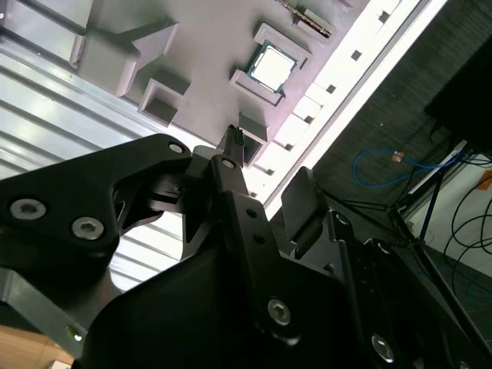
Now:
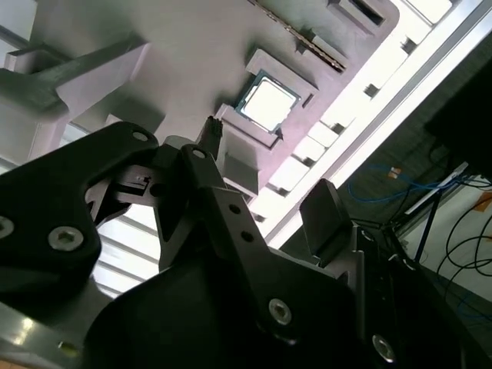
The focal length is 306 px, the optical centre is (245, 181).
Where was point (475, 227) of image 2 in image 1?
[479, 206]
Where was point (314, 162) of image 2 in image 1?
[312, 119]
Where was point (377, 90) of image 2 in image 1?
[360, 54]
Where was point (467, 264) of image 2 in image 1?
[474, 244]
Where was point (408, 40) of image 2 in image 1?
[383, 12]
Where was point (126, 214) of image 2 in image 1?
hidden
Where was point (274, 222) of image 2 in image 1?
[280, 176]
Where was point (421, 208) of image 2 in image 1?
[425, 189]
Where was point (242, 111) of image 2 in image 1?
[252, 74]
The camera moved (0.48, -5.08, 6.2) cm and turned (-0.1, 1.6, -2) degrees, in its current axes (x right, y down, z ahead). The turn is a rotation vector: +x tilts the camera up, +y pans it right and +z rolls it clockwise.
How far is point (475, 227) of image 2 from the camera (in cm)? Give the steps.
In image 1: (479, 206)
Lens distortion: small
With the camera's turn undone = (479, 206) rotated by (0.1, -1.6, 2) degrees = (465, 213)
Disparity in y = 213 - 227 = -14 px
Pixels from centre = 213 - 181 = 32 px
Depth = (focal length × move down - pixels from centre × move ahead) / disparity = (306 × (-5.08) - 32 × 6.2) / (-14) = (-1554.48 - 198.4) / (-14) = -1752.88 / (-14) = 125.2 cm
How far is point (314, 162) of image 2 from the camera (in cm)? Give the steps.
In image 1: (312, 119)
Lens distortion: small
With the camera's turn undone = (312, 119) rotated by (0.1, -1.6, 2) degrees = (305, 121)
Disparity in y = 121 - 162 = -41 px
Pixels from centre = 121 - 181 = -60 px
Depth = (focal length × move down - pixels from centre × move ahead) / disparity = (306 × (-5.08) - (-60) × 6.2) / (-41) = (-1554.48 - (-372)) / (-41) = -1182.48 / (-41) = 28.8 cm
